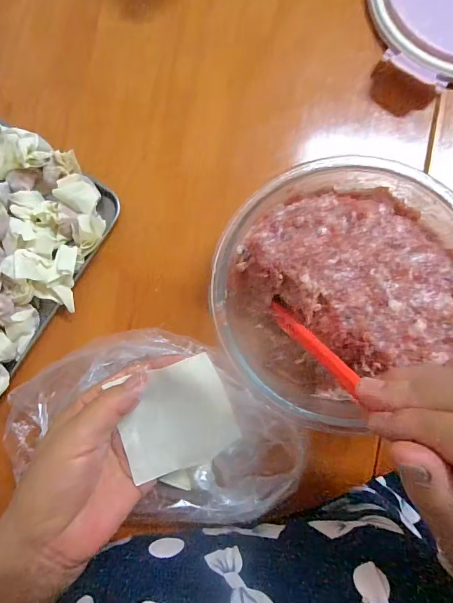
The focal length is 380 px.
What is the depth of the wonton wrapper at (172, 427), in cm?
24.6
